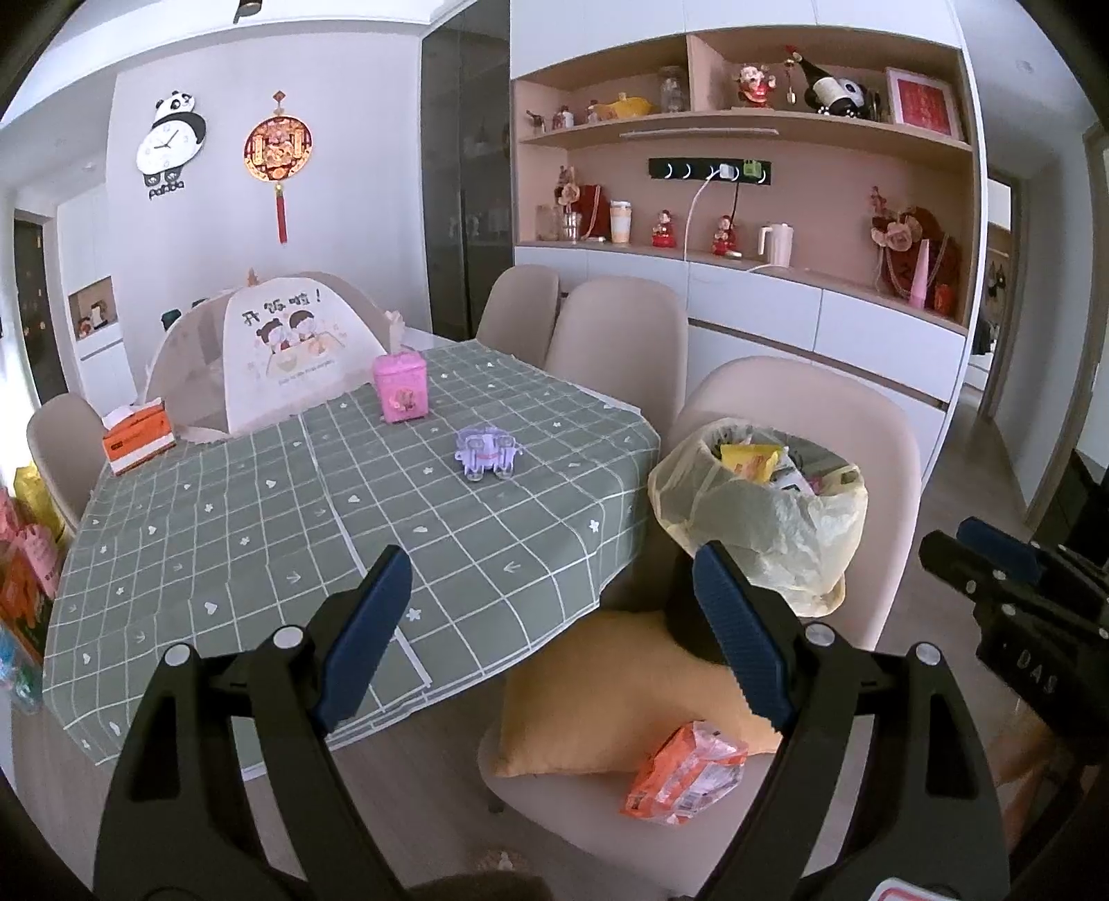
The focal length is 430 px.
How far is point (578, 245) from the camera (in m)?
1.521
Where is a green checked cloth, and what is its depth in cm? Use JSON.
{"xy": [277, 513], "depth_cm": 42.6}
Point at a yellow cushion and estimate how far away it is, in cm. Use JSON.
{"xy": [609, 694], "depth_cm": 45.3}
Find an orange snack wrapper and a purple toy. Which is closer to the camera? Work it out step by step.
Orange snack wrapper: pixel (683, 772), depth: about 37.4 cm
Purple toy: pixel (485, 455), depth: about 48.6 cm
Compare the depths: 37.4 < 48.6
Closer: orange snack wrapper
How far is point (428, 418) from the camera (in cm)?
63.2
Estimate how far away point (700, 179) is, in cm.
125.1
